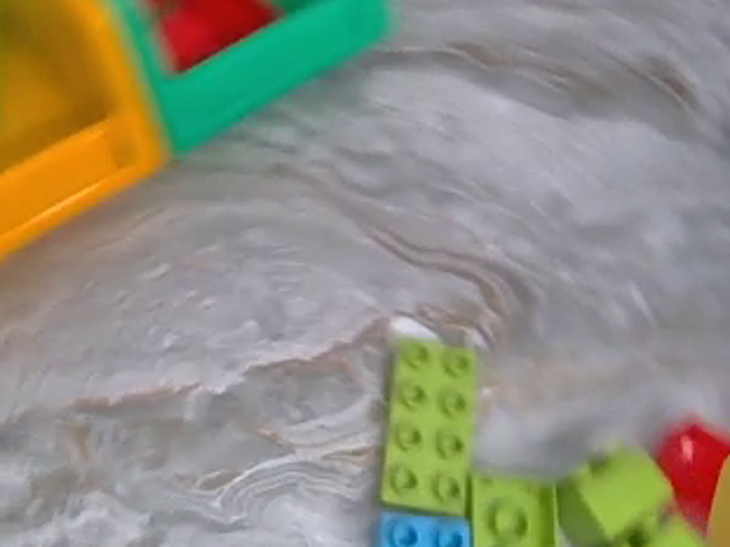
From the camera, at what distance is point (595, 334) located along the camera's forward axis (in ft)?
1.312

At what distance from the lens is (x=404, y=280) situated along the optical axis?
39.1cm

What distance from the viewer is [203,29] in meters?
0.385

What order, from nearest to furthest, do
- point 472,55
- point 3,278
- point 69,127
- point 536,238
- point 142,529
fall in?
point 142,529 < point 3,278 < point 69,127 < point 536,238 < point 472,55

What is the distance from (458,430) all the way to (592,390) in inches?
2.64

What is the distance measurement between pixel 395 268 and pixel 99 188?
12.7cm

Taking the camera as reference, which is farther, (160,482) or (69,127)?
(69,127)

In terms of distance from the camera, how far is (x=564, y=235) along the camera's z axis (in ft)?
1.365

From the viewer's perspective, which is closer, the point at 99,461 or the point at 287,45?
the point at 99,461

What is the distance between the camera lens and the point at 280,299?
14.82 inches

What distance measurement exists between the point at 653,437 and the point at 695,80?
190 millimetres

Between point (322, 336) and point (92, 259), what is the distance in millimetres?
98

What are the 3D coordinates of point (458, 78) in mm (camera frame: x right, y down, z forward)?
(45, -94, 439)

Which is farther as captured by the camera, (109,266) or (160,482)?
(109,266)

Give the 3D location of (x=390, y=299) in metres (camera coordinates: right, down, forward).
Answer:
(0.010, 0.010, 0.387)

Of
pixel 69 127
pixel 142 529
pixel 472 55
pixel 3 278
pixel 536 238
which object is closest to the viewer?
pixel 142 529

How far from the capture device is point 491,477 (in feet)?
1.165

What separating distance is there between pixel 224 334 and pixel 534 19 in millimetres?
230

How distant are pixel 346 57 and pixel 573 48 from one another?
5.20 inches

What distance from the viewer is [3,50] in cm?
38.7

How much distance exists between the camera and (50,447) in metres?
0.336

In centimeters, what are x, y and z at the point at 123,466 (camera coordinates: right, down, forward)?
(-8.8, 6.9, 33.9)

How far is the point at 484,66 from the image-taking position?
1.463ft
